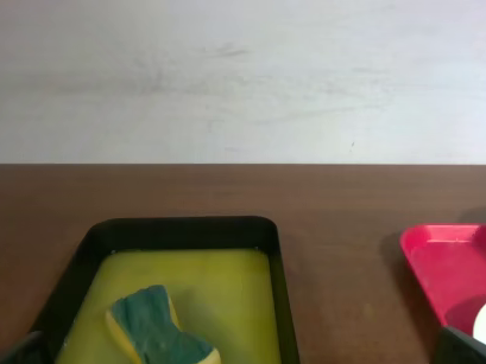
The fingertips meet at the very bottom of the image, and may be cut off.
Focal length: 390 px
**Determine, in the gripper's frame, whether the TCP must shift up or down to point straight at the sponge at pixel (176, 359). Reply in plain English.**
In the gripper's own frame, pointing straight at the sponge at pixel (176, 359) requires the gripper to move down.

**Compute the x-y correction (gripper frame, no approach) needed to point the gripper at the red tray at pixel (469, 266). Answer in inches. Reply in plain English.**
The sideways and vertical offset from the gripper's axis to the red tray at pixel (469, 266) is 9.0 in right and 5.8 in down.

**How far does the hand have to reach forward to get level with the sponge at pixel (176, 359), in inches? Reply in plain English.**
Measured along the approach axis, the fingertips are short of the sponge at pixel (176, 359) by 4.8 in.

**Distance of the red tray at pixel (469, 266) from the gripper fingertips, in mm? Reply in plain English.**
The Euclidean distance from the gripper fingertips to the red tray at pixel (469, 266) is 375 mm.

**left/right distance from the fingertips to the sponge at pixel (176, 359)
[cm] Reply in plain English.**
Centering the tool tip on the sponge at pixel (176, 359) calls for a sideways translation of 4.7 cm left.

